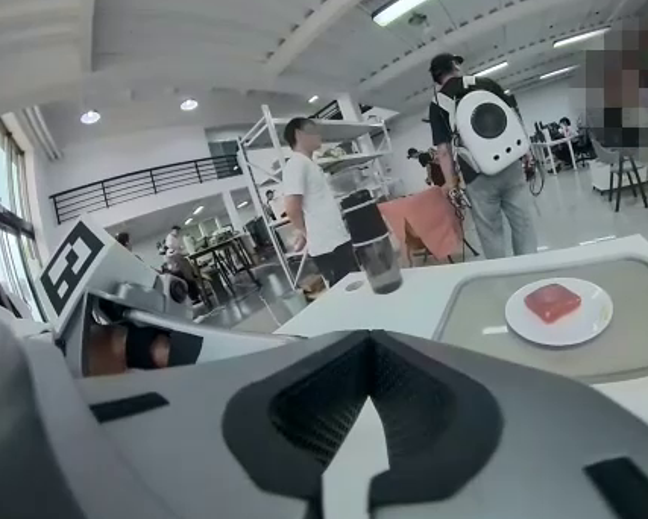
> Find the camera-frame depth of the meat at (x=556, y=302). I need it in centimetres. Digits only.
22
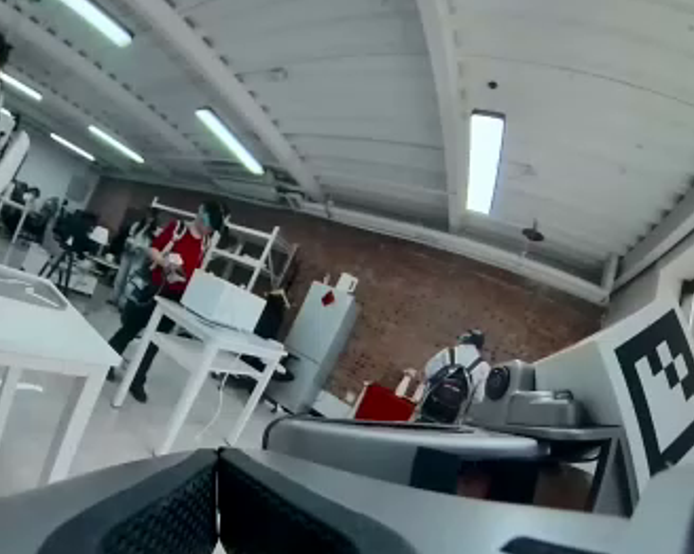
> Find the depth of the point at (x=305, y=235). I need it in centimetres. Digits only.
467
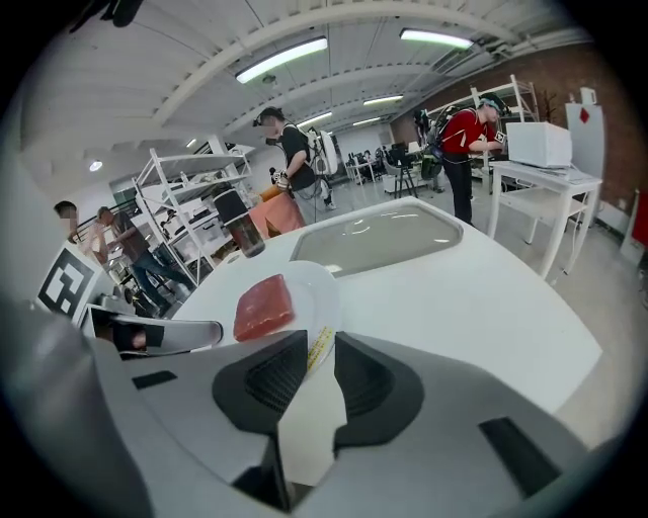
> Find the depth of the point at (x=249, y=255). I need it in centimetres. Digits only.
49
